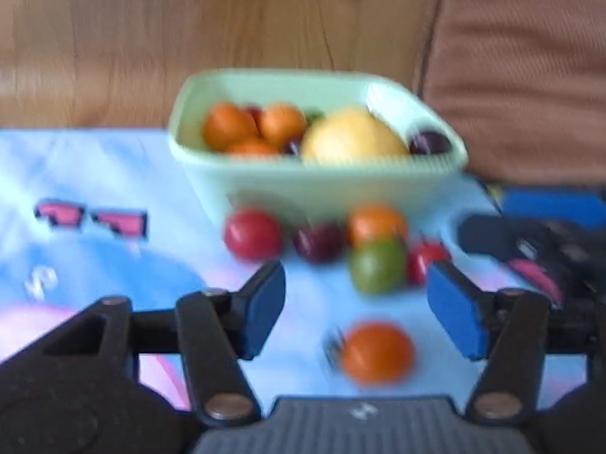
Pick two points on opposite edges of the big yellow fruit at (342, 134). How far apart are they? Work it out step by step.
Real size ~ 5.3 cm
Opposite edges: (304, 136), (396, 132)
Size in pixels = sqrt((396 - 304)**2 + (136 - 132)**2) = 92 px
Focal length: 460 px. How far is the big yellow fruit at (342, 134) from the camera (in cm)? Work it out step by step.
Distance = focal length * real size / size in pixels = 460 * 5.3 / 92 = 26.5 cm
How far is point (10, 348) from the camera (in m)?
0.14
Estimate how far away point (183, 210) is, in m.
0.25
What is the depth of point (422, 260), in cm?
21.9
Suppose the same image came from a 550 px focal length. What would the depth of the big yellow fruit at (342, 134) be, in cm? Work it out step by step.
Distance = focal length * real size / size in pixels = 550 * 5.3 / 92 = 31.7 cm
